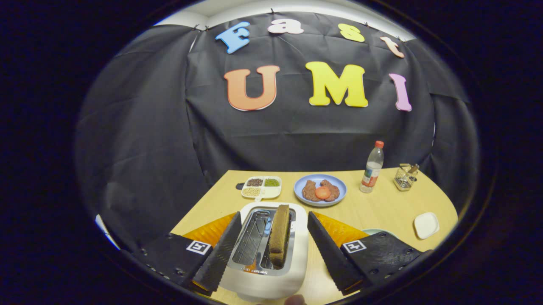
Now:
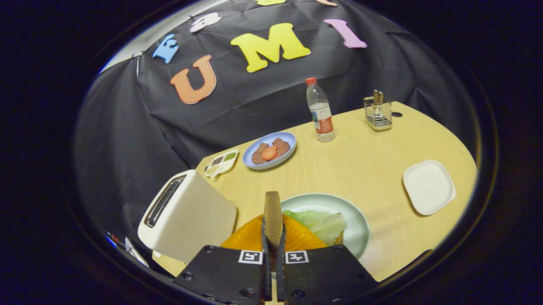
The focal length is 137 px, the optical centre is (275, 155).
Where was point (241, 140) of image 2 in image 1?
[276, 167]
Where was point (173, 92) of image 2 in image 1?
[222, 88]
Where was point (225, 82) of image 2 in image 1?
[283, 103]
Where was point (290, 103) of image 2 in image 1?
[333, 147]
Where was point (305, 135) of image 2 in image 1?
[348, 183]
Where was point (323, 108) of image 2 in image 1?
[378, 169]
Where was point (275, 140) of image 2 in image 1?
[323, 181]
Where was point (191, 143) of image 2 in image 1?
[217, 149]
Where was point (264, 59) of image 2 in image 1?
[328, 97]
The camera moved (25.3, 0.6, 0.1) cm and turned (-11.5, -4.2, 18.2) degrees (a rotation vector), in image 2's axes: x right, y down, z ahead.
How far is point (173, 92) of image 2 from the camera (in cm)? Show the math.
Same point in image 1: (222, 88)
Lens distortion: too large to triangulate
Estimated depth ≈ 60.5 cm
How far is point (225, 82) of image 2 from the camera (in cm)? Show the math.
Same point in image 1: (283, 103)
Lens distortion: too large to triangulate
Estimated depth ≈ 61.4 cm
